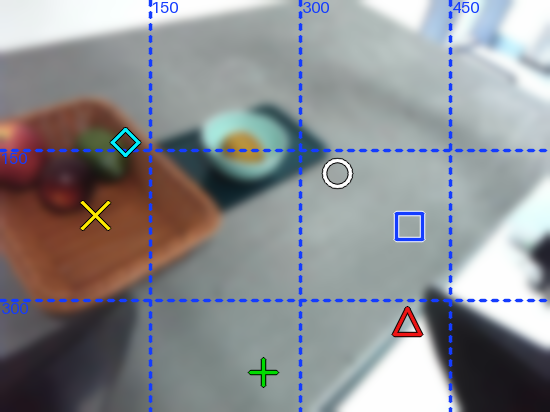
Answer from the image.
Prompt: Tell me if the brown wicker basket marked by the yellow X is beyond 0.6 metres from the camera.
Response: no

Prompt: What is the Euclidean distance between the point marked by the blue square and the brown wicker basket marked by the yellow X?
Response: 0.416 metres

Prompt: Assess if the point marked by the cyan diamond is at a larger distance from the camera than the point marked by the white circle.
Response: no

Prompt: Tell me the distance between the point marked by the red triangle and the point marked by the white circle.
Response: 0.250 metres

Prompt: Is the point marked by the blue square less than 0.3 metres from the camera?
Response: no

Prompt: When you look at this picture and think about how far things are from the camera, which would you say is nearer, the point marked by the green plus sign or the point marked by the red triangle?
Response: the point marked by the green plus sign

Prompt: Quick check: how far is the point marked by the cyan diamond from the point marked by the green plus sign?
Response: 0.336 metres

